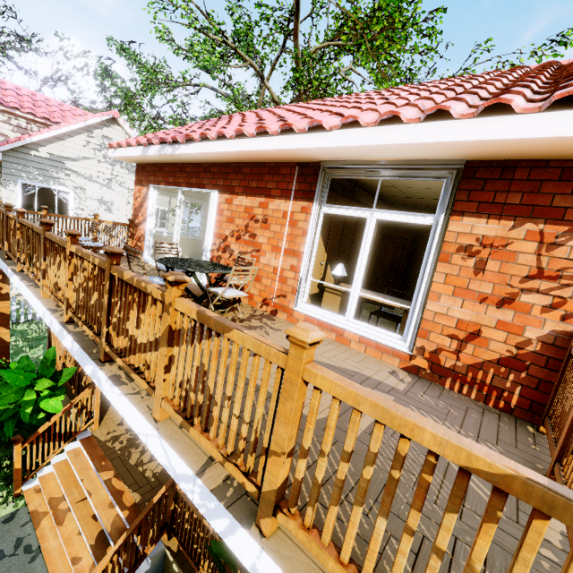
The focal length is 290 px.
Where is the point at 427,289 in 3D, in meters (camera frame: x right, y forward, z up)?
(1.79, 3.64, -0.04)

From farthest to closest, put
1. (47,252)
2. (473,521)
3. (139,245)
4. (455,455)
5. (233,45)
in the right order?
(233,45) → (139,245) → (47,252) → (473,521) → (455,455)

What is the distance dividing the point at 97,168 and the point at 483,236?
55.9ft

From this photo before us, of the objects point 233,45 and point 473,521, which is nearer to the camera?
point 473,521

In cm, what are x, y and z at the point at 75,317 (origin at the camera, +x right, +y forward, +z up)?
(-236, 320, -35)

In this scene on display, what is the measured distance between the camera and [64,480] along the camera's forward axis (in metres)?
4.99

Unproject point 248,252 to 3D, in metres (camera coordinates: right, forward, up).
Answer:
(-0.75, 5.63, 0.68)

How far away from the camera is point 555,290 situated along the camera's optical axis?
2914 millimetres

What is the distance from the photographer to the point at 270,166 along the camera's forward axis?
5207 millimetres

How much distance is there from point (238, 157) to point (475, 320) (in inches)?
180

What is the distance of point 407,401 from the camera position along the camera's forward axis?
3.05 m

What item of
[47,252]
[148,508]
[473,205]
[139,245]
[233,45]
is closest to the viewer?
[473,205]

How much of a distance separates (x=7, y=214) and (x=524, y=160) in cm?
822

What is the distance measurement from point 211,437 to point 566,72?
6076 mm

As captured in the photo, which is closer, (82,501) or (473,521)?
(473,521)

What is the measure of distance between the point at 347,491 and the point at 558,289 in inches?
114

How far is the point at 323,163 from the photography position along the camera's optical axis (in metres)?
4.50

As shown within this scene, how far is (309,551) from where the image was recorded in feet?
4.25

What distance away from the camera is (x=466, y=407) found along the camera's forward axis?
124 inches

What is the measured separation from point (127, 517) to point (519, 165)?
6922 millimetres

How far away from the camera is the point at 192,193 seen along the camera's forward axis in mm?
9906

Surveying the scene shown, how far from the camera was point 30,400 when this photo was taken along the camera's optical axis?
4.91 m

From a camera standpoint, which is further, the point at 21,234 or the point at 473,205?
the point at 21,234
